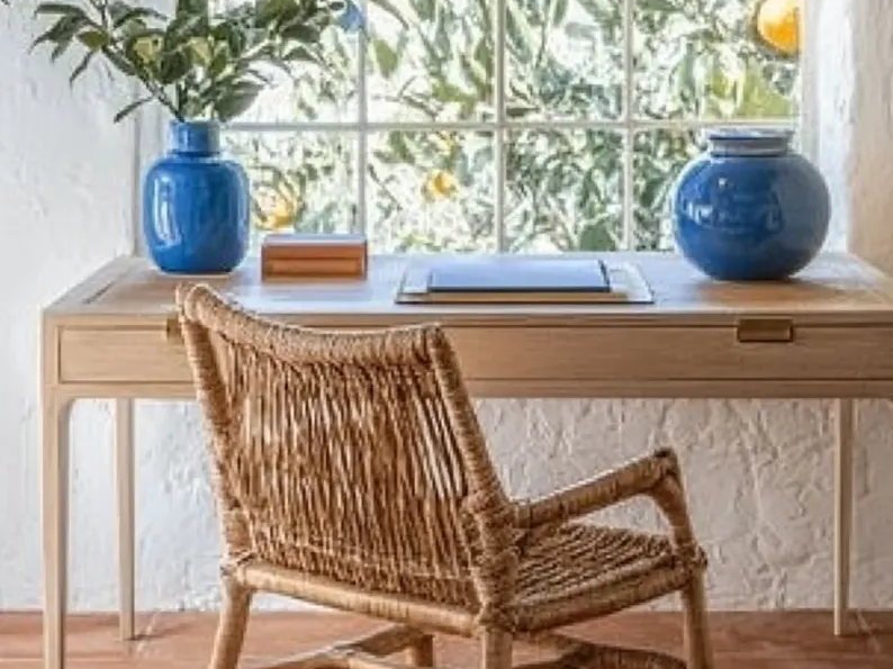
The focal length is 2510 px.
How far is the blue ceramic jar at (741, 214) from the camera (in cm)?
427.7
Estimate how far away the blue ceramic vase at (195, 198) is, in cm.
437.9
